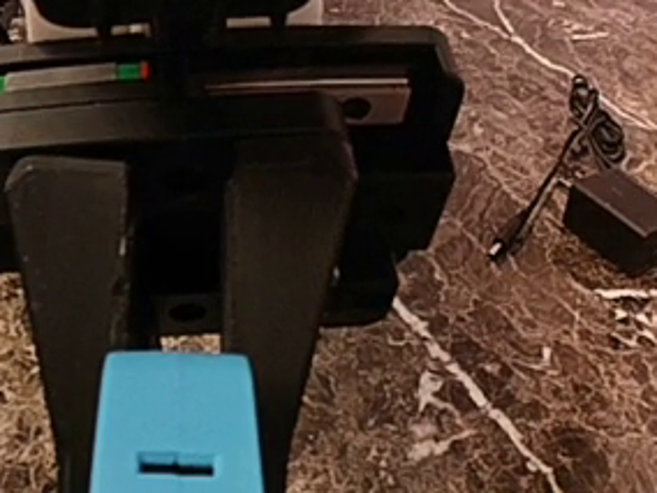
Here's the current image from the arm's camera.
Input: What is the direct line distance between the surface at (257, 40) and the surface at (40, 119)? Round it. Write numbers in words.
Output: four centimetres
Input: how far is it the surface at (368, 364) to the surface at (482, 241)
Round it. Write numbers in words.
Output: ten centimetres
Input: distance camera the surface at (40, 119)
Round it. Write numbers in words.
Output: twelve centimetres
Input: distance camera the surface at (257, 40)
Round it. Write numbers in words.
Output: fourteen centimetres
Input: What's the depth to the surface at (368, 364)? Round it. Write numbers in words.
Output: thirty-one centimetres
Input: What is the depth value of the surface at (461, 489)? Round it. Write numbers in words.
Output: twenty-six centimetres
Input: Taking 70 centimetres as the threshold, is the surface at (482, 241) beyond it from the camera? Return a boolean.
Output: false
